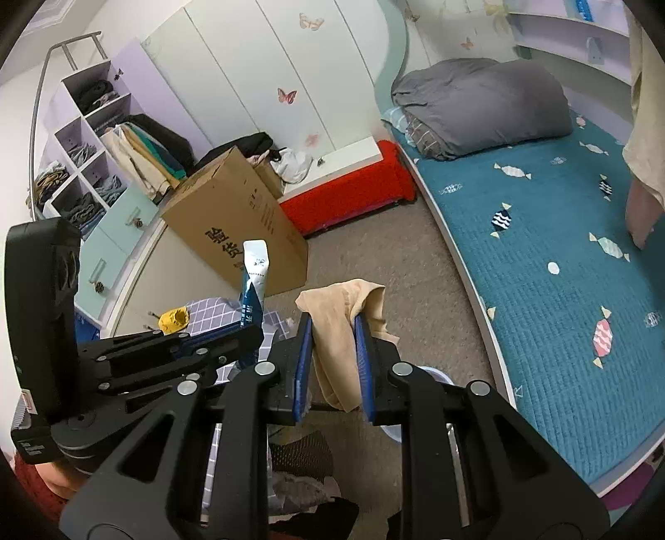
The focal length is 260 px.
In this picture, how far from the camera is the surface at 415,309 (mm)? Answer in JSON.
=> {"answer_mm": 1109}
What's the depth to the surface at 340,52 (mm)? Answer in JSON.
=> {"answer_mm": 1151}
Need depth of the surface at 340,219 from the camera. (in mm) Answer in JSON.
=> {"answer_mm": 1608}
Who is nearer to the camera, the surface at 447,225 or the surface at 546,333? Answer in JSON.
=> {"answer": "surface at 546,333"}
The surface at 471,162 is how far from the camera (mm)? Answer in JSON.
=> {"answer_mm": 929}
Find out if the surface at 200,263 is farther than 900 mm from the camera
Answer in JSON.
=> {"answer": true}
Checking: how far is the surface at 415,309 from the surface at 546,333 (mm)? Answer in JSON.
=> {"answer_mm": 690}
